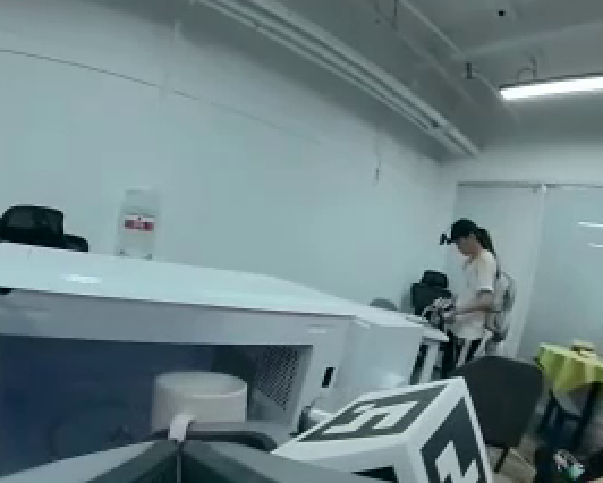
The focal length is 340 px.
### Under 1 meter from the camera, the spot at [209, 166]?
nope

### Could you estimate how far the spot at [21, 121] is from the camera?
1.60 meters

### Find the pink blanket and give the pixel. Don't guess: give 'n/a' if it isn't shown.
n/a

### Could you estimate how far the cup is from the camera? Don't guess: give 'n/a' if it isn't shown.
0.23 meters

